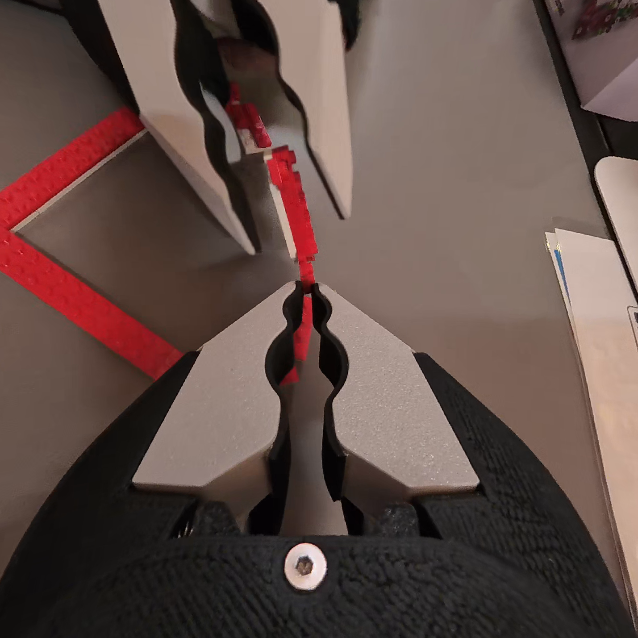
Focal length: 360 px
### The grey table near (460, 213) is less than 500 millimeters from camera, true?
Yes.

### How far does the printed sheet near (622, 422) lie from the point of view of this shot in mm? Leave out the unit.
212

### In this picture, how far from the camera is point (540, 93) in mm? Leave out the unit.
306

